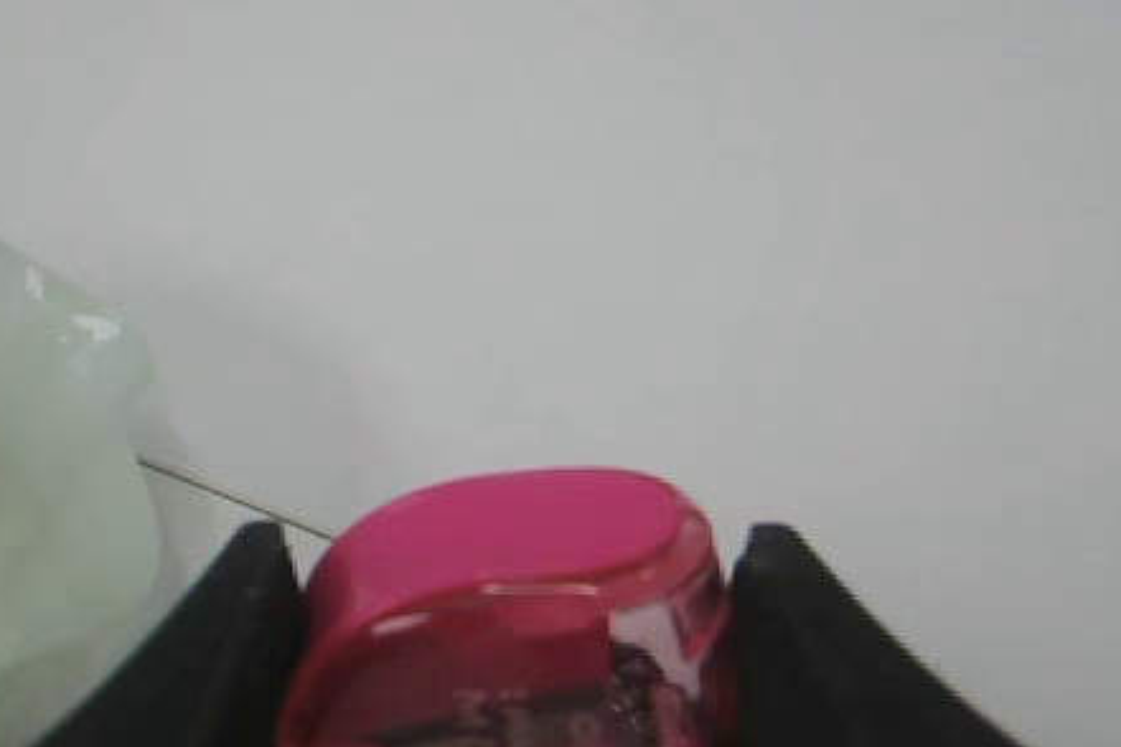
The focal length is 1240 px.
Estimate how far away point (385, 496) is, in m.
0.351
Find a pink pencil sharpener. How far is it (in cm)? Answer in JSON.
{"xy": [509, 677], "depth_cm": 10.2}
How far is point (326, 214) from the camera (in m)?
0.451
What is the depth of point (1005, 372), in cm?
39.6
